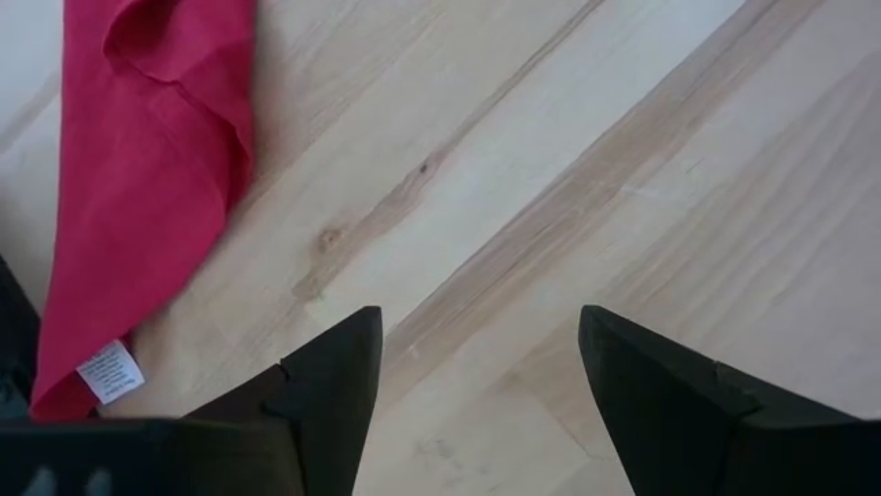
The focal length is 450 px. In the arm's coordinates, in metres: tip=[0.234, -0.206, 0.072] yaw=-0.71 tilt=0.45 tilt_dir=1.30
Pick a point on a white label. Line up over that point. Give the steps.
White label: pixel (105, 372)
Going straight down, the gripper lands at: (508, 307)
Gap right in the image ≈ -0.210 m
Gap up in the image ≈ -0.036 m
Image right, in the arm's axes = (cos(yaw), sin(yaw)) = (cos(-0.71), sin(-0.71)) = (0.758, -0.652)
Image up, in the arm's axes = (-sin(yaw), cos(yaw)) = (0.652, 0.758)
Move = gap right × image right + gap up × image up = -0.210 × (0.758, -0.652) + (-0.036) × (0.652, 0.758) = (-0.183, 0.110) m
Target = tip + move = (0.234, -0.206) + (-0.183, 0.110) = (0.051, -0.096) m
Distance to move = √((-0.183)² + 0.110²) = 0.214 m
Lined up before the move (within 0.02 m)? 0.214 ≥ 0.02, so no
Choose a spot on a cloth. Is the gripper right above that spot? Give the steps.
Cloth: pixel (145, 164)
Going straight down, the gripper lands at: (508, 307)
Gap right in the image ≈ -0.184 m
Gap up in the image ≈ 0.071 m
Image right, in the arm's axes = (cos(yaw), sin(yaw)) = (cos(-0.71), sin(-0.71)) = (0.758, -0.652)
Image up, in the arm's axes = (-sin(yaw), cos(yaw)) = (0.652, 0.758)
Move = gap right × image right + gap up × image up = -0.184 × (0.758, -0.652) + 0.071 × (0.652, 0.758) = (-0.093, 0.174) m
Target = tip + move = (0.234, -0.206) + (-0.093, 0.174) = (0.141, -0.032) m
Distance to move = √((-0.093)² + 0.174²) = 0.197 m
Lined up (within 0.02 m)? 0.197 ≥ 0.02, so no
